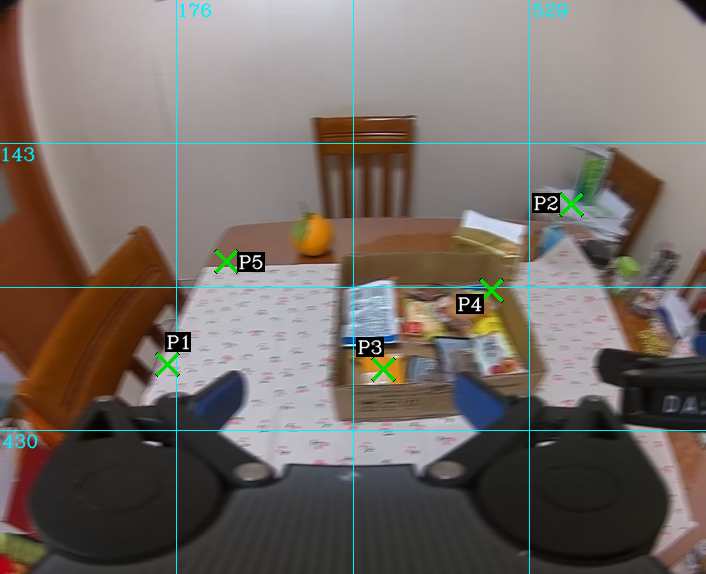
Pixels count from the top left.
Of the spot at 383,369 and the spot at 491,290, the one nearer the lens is the spot at 383,369.
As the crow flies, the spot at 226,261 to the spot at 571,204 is 1280 millimeters.
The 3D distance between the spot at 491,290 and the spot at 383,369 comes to 252 millimeters.
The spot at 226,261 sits 656 millimeters from the camera.
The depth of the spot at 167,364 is 453 millimeters.
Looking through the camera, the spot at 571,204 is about 1083 millimeters away.
